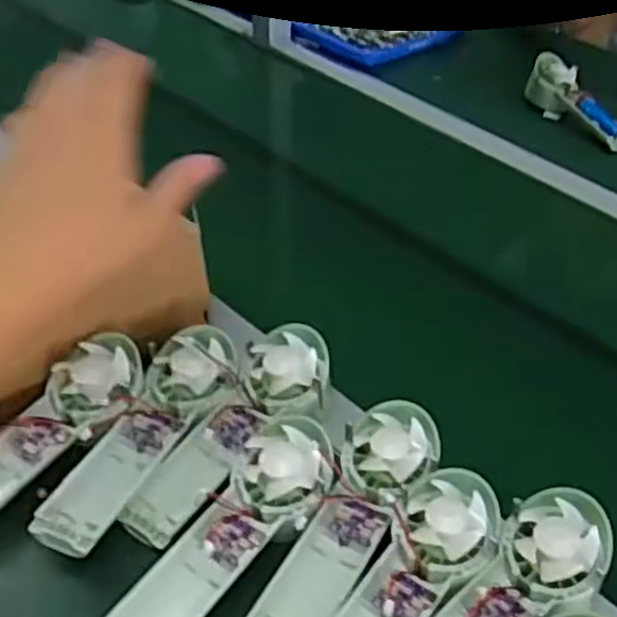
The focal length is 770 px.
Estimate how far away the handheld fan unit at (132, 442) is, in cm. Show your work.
Edges: (227, 335), (41, 544)
True span ≈ 18.2 cm
Span in the image = √((227 − 41)² + (544 − 335)²) = 280 px
Depth = focal length × true span ÷ span in the image = 770 × 18.2 ÷ 280 = 50.0 cm
